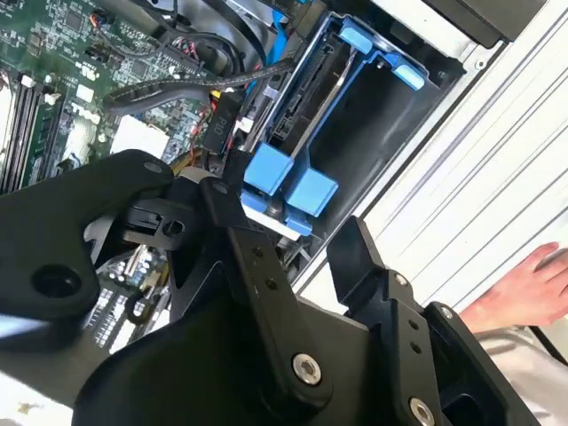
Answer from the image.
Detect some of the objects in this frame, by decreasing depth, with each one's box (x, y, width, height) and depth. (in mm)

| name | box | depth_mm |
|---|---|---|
| green circuit board | [0, 0, 209, 186] | 301 |
| black cable | [91, 13, 79, 47] | 298 |
| black cable | [131, 0, 114, 75] | 292 |
| blue cable | [246, 11, 42, 85] | 218 |
| black cable | [103, 59, 192, 56] | 152 |

